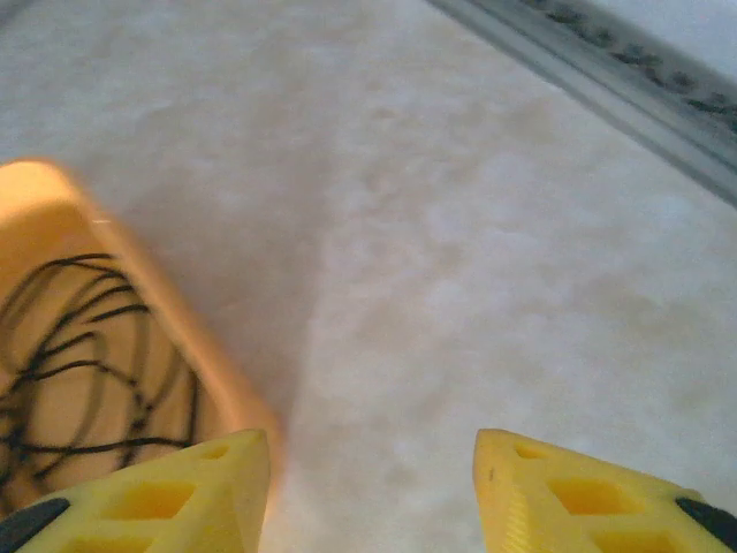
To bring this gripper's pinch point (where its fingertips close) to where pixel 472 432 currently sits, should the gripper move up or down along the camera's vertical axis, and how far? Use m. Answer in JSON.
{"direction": "down", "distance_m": 0.034}

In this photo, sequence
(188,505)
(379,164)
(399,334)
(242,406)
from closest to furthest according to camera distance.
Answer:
1. (188,505)
2. (242,406)
3. (399,334)
4. (379,164)

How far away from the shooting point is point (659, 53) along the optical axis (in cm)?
27.6

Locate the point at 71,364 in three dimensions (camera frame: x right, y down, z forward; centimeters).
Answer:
(-17.0, 4.8, 25.7)

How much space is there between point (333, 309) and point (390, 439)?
7.3 centimetres

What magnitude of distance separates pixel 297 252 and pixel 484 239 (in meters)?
0.10

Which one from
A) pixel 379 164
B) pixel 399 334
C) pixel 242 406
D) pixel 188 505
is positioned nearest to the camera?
pixel 188 505

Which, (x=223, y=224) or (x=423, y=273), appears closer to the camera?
(x=423, y=273)

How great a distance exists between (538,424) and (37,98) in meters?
0.43

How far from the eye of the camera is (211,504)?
0.06 metres

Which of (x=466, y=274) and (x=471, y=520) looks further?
(x=466, y=274)

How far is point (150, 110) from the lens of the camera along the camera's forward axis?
1.077 feet

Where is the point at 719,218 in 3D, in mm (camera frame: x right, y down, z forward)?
(168, -30, 215)

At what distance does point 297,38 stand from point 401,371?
9.69 inches

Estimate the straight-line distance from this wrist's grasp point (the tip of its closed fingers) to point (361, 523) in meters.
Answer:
0.13

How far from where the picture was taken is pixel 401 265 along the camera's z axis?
0.24 metres

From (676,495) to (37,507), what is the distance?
0.09 meters

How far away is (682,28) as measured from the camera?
0.26 meters

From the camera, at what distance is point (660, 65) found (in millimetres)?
270

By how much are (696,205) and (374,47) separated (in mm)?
212

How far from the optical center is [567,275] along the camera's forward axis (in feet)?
0.73

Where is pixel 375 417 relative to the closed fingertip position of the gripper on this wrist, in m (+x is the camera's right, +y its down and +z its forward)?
(0.003, 0.031, 0.126)

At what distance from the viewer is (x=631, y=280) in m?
0.21

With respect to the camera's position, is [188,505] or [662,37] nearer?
[188,505]

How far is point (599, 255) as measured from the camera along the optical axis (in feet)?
0.73

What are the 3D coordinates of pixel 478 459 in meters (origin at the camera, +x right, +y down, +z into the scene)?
(0.022, 0.036, 0.092)

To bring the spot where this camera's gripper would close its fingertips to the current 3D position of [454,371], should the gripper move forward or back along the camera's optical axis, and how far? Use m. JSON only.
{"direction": "forward", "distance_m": 0.125}
